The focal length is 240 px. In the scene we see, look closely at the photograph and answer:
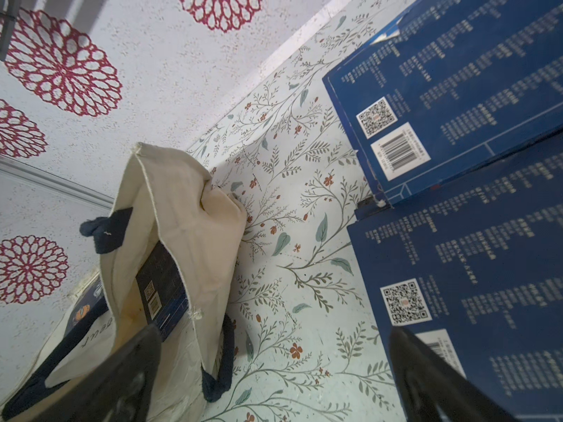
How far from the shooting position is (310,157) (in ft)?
1.090

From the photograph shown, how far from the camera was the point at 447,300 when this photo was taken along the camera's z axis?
14.9 centimetres

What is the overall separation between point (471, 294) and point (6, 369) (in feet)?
2.949

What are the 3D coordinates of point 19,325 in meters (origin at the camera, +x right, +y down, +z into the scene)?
(-0.653, 0.265, 0.575)

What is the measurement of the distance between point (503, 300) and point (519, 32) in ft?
0.514

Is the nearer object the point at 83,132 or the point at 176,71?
the point at 176,71

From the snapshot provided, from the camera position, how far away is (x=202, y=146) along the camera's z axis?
57.4 centimetres

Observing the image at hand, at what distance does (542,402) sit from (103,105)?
771 mm

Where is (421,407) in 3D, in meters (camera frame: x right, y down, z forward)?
(0.046, 0.061, 0.081)

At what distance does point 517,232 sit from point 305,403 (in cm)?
21.2

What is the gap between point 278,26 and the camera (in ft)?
1.518

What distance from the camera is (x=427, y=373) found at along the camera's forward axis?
7.3 centimetres

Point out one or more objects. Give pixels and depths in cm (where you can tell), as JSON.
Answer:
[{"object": "table", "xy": [288, 226], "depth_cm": 31.4}, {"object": "bag", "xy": [175, 190]}, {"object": "dark blue book", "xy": [160, 288]}]

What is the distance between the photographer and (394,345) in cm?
9.2

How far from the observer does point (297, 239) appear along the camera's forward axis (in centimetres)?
29.7

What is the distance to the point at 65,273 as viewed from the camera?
67.9cm

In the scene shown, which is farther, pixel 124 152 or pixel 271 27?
pixel 124 152

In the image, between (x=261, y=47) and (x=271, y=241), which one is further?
(x=261, y=47)
